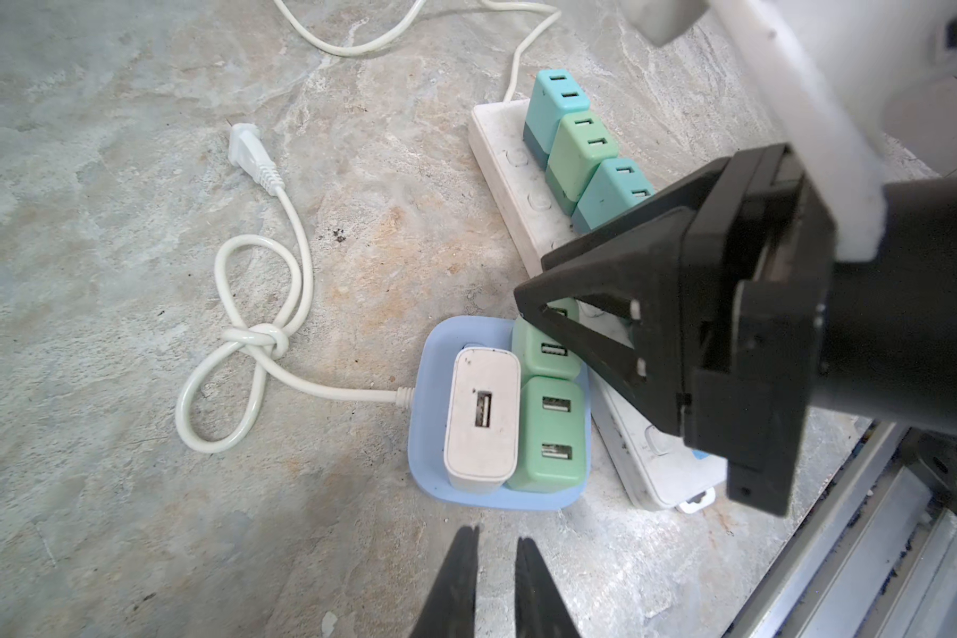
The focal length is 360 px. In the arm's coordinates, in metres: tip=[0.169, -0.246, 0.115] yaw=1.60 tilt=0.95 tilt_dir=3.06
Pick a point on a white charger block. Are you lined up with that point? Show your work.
White charger block: at (480, 450)
Where the gripper would land if lowered straight down: (466, 533)
Error right in the image ≈ 0.000 m
Error up in the image ≈ 0.028 m
Image right, in the arm's axes = (cos(yaw), sin(yaw)) = (cos(1.60), sin(1.60)) = (-0.029, 1.000)
Image up, in the arm's axes = (-sin(yaw), cos(yaw)) = (-1.000, -0.029)
Move = error right × image right + error up × image up = 0.000 × (-0.029, 1.000) + 0.028 × (-1.000, -0.029) = (-0.028, -0.001) m
Goal = tip + move = (0.169, -0.246) + (-0.028, -0.001) = (0.141, -0.247) m
Distance to move = √((-0.028)² + (-0.001)²) = 0.028 m
Lined up (within 0.02 m)? 0.028 ≥ 0.02, so no
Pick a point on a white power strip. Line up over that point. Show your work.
White power strip: at (664, 475)
Where the gripper would land if lowered straight down: (466, 533)
Error right in the image ≈ 0.102 m
Error up in the image ≈ 0.024 m
Image right, in the arm's axes = (cos(yaw), sin(yaw)) = (cos(1.60), sin(1.60)) = (-0.029, 1.000)
Image up, in the arm's axes = (-sin(yaw), cos(yaw)) = (-1.000, -0.029)
Move = error right × image right + error up × image up = 0.102 × (-0.029, 1.000) + 0.024 × (-1.000, -0.029) = (-0.027, 0.101) m
Goal = tip + move = (0.169, -0.246) + (-0.027, 0.101) = (0.142, -0.145) m
Distance to move = √((-0.027)² + 0.101²) = 0.105 m
Lined up already (within 0.02 m)? 0.105 ≥ 0.02, so no
